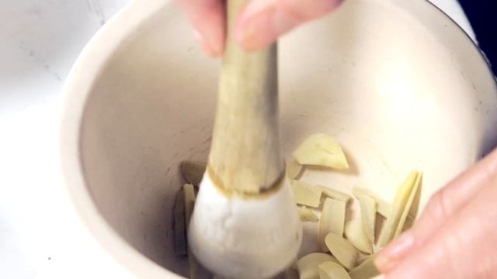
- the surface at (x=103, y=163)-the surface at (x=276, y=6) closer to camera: the surface at (x=276, y=6)
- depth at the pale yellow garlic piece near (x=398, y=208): 46.5 cm
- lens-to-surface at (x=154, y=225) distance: 46.5 cm
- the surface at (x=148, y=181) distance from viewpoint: 46.6 cm
